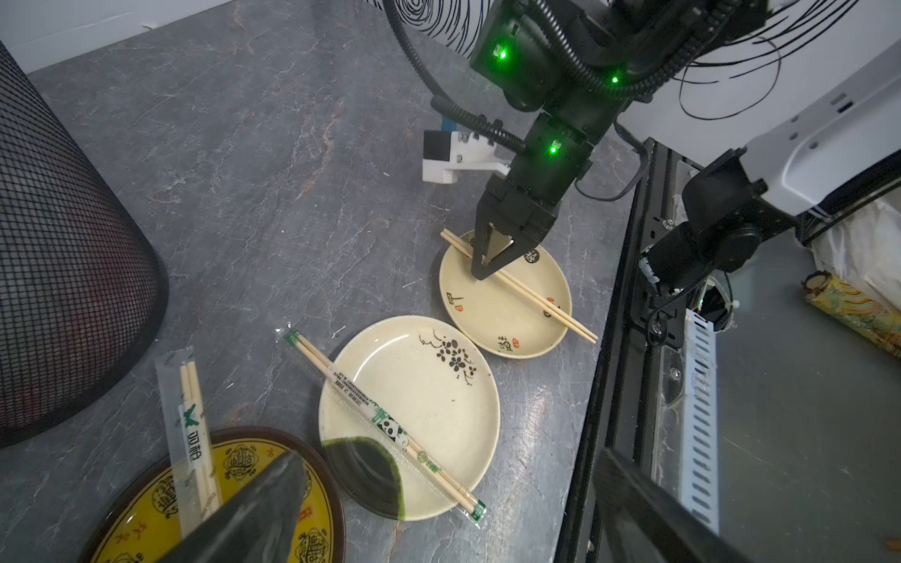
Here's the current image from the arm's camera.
**Question:** Is the yellow plate located at 139,532 positioned less than 40 centimeters from the arm's fingertips?
**Answer:** Yes

